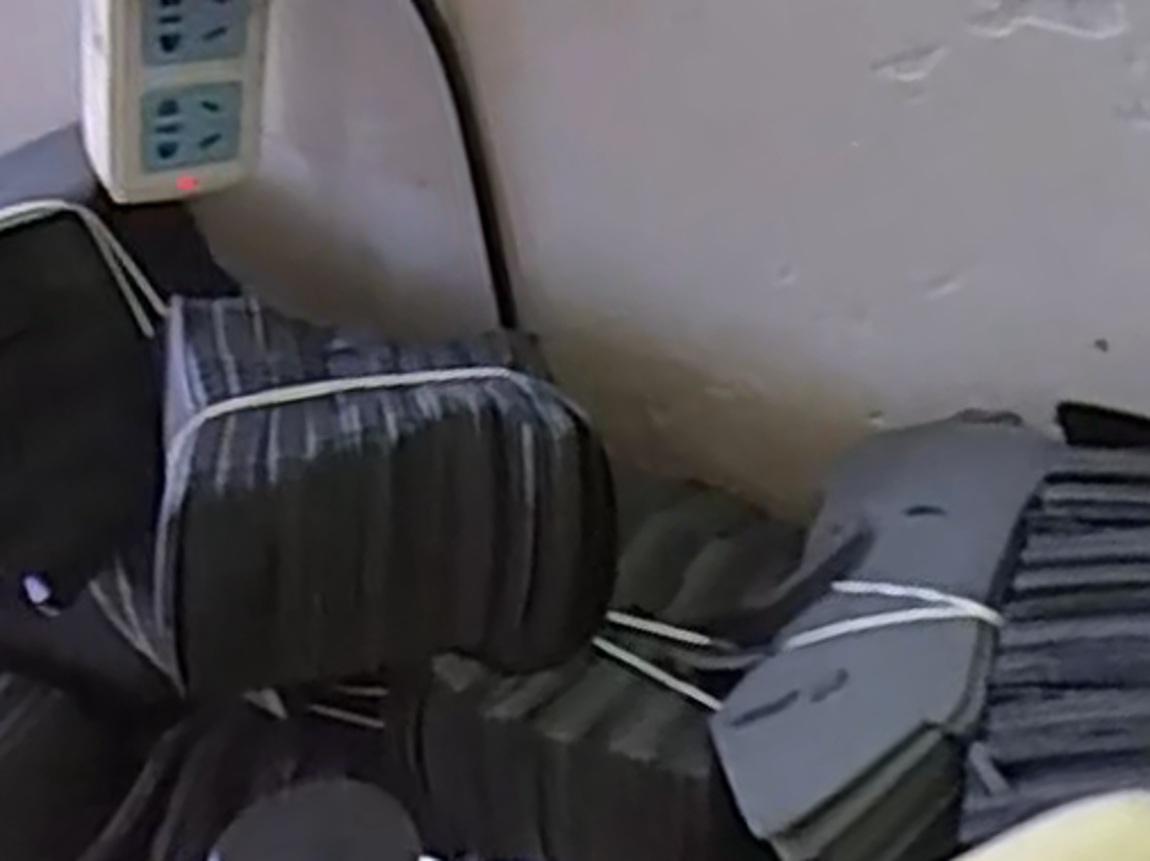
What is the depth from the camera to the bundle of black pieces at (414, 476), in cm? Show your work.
Edges: (154, 527), (618, 527)
Real size parallel to the image plane ~ 14.5 cm
Apparent size = 618 - 154 = 464 px
Focal length ~ 1660 px
Distance from the camera = focal length * real size / apparent size = 1660 * 14.5 / 464 = 51.9 cm
